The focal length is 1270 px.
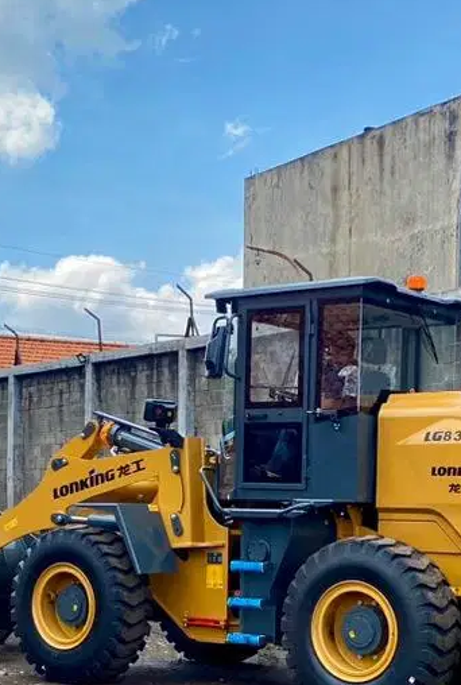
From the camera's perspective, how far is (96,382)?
16052 mm

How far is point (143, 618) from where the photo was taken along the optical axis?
28.5 ft

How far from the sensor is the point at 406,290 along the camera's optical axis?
8.40m

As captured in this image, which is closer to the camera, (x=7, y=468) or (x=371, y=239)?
(x=7, y=468)

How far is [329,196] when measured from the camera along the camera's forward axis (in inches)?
1016

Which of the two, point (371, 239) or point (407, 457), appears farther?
point (371, 239)

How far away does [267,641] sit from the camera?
8.27m

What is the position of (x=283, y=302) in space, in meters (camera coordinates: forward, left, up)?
(8.35, -0.35, 0.26)

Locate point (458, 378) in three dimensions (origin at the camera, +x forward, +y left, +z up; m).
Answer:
(9.96, -1.80, -0.28)

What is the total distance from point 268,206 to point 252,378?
19251 millimetres

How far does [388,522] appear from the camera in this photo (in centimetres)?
784

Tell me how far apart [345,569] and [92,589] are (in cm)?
214

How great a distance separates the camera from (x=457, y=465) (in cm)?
751

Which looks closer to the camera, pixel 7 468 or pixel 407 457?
pixel 407 457

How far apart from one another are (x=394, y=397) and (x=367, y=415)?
0.80 ft

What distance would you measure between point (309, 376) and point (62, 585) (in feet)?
8.20

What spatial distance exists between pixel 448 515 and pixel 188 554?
83.0 inches

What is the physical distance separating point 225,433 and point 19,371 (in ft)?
29.9

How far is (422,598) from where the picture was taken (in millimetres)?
7081

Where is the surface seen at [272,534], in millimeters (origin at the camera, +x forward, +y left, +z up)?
(8351, -281, -1272)

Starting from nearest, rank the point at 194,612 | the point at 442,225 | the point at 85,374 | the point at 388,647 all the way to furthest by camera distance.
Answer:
the point at 388,647 → the point at 194,612 → the point at 85,374 → the point at 442,225

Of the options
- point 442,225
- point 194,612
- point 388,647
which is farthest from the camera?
point 442,225

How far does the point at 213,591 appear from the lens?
8654 millimetres
